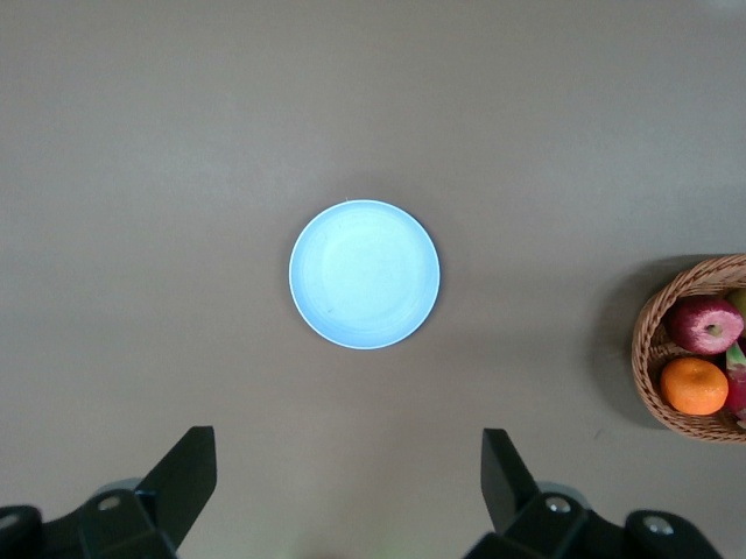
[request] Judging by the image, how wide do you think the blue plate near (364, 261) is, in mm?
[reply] 198 mm.
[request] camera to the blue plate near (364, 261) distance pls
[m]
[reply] 0.612 m.
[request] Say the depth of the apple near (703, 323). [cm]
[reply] 53.1 cm.
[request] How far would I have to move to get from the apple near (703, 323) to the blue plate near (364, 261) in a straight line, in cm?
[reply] 42.0 cm.
